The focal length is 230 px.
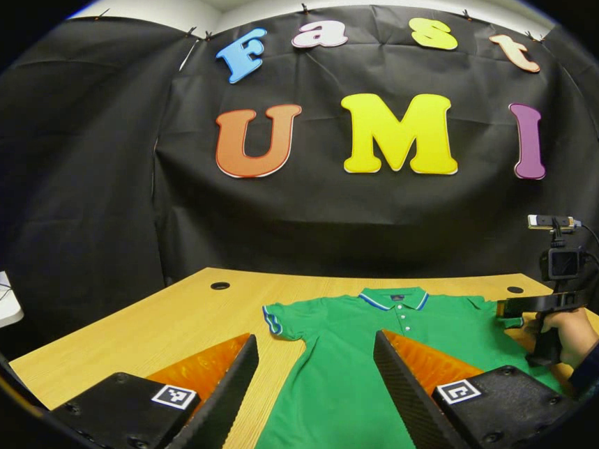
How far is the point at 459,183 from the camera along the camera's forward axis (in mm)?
493

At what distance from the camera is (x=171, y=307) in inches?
15.67

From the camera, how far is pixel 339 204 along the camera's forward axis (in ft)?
2.00

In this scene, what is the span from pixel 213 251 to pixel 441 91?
98.4 cm

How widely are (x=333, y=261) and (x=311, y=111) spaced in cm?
53.9

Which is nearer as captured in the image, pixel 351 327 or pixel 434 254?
pixel 351 327

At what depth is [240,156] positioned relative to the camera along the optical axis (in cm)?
68.3

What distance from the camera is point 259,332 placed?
0.34m

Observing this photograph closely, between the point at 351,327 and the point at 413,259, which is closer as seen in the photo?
the point at 351,327

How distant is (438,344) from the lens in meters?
0.25

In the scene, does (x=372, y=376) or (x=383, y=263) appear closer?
(x=372, y=376)

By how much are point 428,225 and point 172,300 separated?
0.69 metres

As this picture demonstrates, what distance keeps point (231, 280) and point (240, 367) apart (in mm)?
526

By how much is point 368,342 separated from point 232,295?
12.99 inches

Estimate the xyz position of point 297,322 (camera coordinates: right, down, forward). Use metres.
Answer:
(-0.008, 0.199, 0.367)

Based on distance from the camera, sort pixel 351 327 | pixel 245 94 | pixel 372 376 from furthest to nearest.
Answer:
pixel 245 94
pixel 351 327
pixel 372 376

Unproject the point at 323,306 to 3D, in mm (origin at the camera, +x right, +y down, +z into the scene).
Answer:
(46, 195, 437)

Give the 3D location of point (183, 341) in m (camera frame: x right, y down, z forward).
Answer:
(-0.204, 0.219, 0.293)

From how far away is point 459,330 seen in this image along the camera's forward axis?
27.0cm

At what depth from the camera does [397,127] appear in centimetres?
53.5

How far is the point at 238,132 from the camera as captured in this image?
683mm

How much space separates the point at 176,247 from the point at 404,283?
2.630 feet

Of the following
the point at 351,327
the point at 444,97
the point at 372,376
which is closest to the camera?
the point at 372,376
